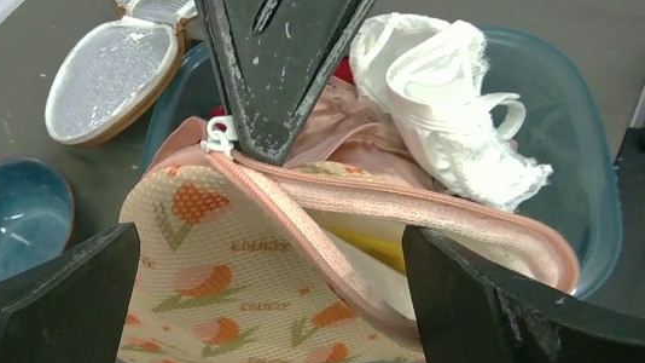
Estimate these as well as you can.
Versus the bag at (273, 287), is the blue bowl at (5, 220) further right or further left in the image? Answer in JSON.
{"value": "left"}
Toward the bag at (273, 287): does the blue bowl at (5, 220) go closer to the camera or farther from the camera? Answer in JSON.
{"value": "closer"}
